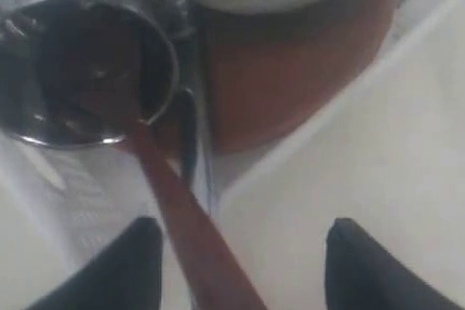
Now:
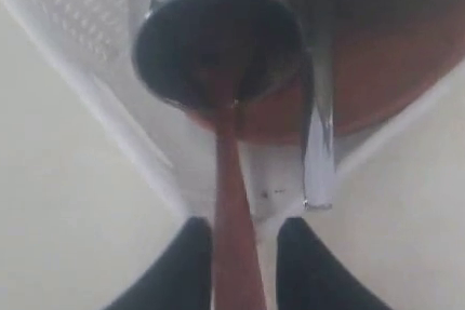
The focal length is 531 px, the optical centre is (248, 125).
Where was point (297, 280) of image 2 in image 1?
on the gripper
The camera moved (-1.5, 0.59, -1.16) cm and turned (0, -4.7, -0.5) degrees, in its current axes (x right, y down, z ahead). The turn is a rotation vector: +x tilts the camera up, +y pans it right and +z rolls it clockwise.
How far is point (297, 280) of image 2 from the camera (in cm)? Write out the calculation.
In image 1: it moves with the camera, so can't triangulate
Depth: about 8.9 cm
